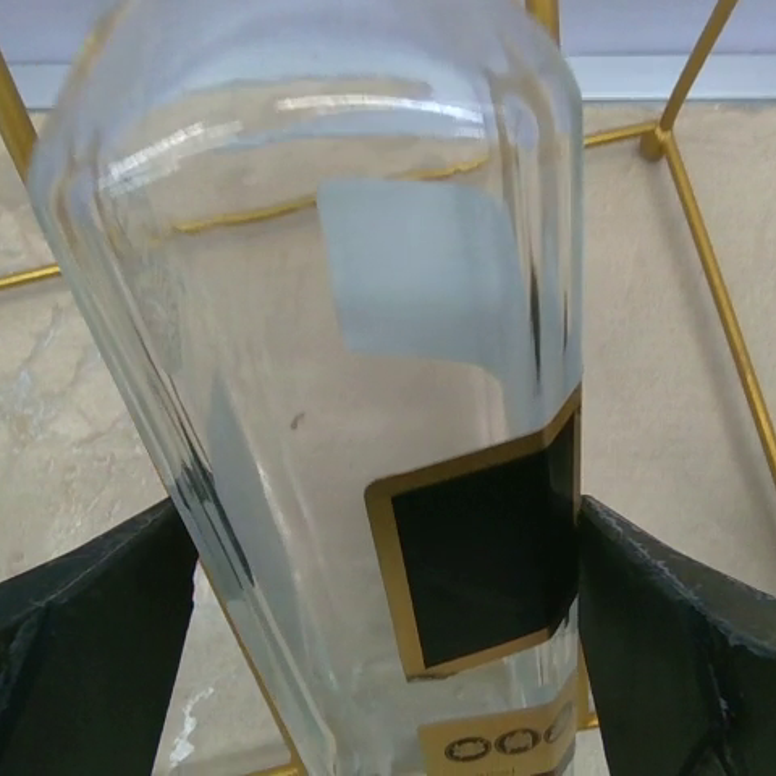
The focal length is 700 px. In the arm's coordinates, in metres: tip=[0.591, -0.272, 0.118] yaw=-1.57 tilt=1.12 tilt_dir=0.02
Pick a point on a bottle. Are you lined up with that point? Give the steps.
Bottle: at (304, 181)
Where the gripper would land if it went straight down: (380, 508)
Offset right in the picture ≈ -0.004 m
Offset up in the picture ≈ 0.029 m
Picture right, in the arm's axes = (cos(yaw), sin(yaw)) = (cos(-1.57), sin(-1.57)) = (0.001, -1.000)
Picture up, in the arm's axes = (-sin(yaw), cos(yaw)) = (1.000, 0.001)
Move = offset right × picture right + offset up × picture up = -0.004 × (0.001, -1.000) + 0.029 × (1.000, 0.001) = (0.029, 0.004) m
New position = tip + move = (0.591, -0.272) + (0.029, 0.004) = (0.620, -0.268) m
Length of the move = √(0.029² + 0.004²) = 0.029 m
Lined up (within 0.02 m)? 0.029 ≥ 0.02, so no
